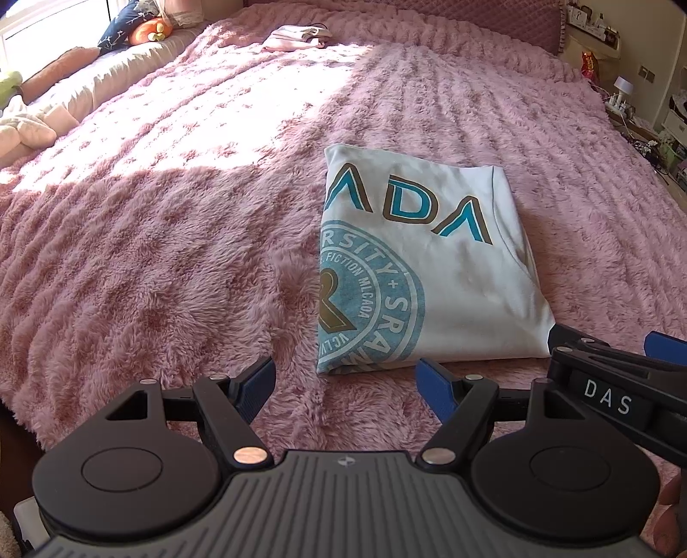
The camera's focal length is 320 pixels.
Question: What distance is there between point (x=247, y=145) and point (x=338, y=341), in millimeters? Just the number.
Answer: 396

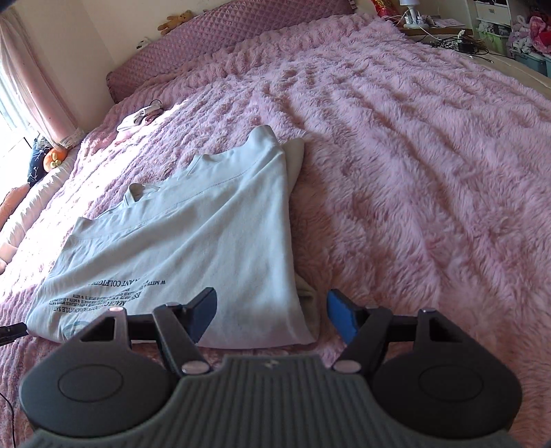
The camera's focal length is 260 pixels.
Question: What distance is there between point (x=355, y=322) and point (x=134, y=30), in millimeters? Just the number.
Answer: 2637

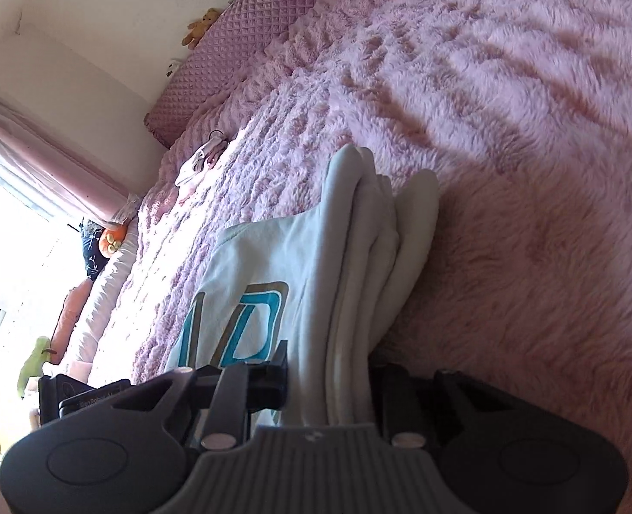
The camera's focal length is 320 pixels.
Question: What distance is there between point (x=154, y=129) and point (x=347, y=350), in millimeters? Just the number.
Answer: 2379

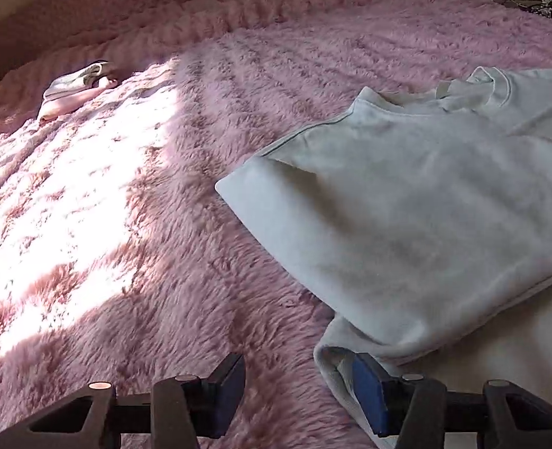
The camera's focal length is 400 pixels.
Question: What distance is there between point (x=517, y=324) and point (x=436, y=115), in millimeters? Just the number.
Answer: 265

